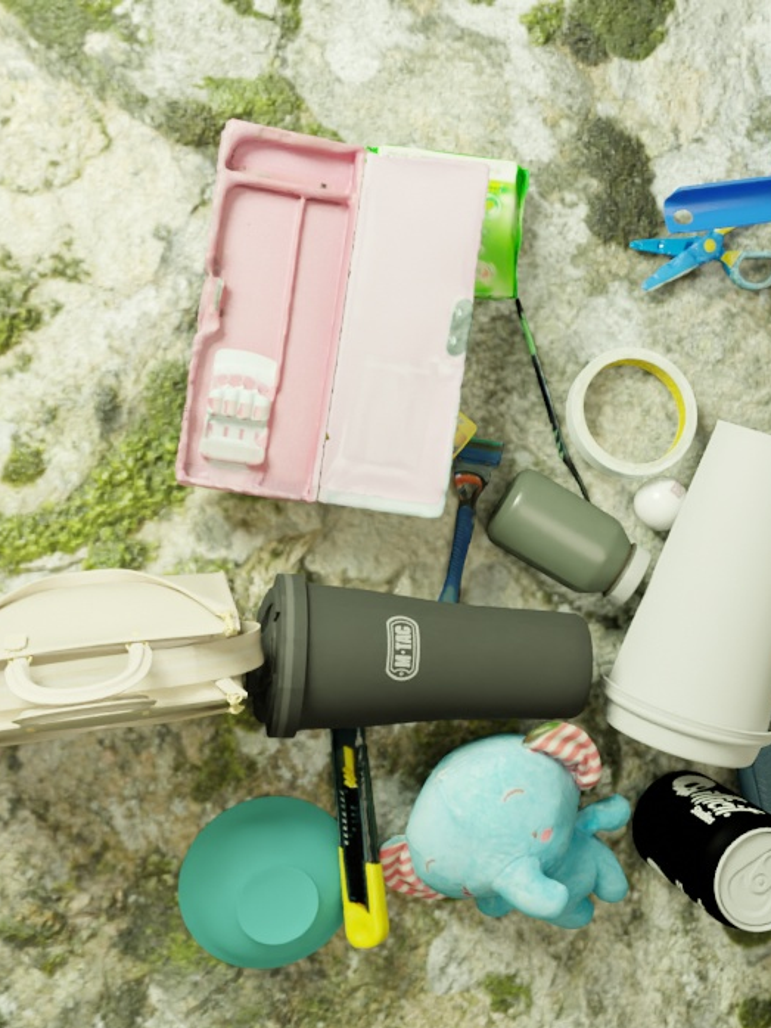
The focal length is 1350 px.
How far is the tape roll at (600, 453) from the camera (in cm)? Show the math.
Opposite edges: (564, 412), (698, 412)
Physical size parallel to the image plane ≈ 9.6 cm
Size in the image = 698 − 564 = 134 px
Depth = focal length × physical size / size in the image = 1350 × 9.6 / 134 = 96.7 cm
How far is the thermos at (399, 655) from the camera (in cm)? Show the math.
Opposite edges: (248, 677), (594, 677)
Physical size parallel to the image plane ≈ 22.9 cm
Size in the image = 594 − 248 = 346 px
Depth = focal length × physical size / size in the image = 1350 × 22.9 / 346 = 89.3 cm
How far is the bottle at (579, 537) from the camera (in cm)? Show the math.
Opposite edges: (501, 498), (641, 582)
Physical size parallel to the image plane ≈ 11.4 cm
Size in the image = √((641 − 501)² + (582 − 498)²) = 163 px
Depth = focal length × physical size / size in the image = 1350 × 11.4 / 163 = 94.4 cm
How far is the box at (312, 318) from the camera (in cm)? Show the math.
Opposite edges: (357, 144), (309, 502)
Physical size parallel to the image plane ≈ 23.0 cm
Size in the image = √((357 − 309)² + (502 − 144)²) = 361 px
Depth = focal length × physical size / size in the image = 1350 × 23.0 / 361 = 86.0 cm
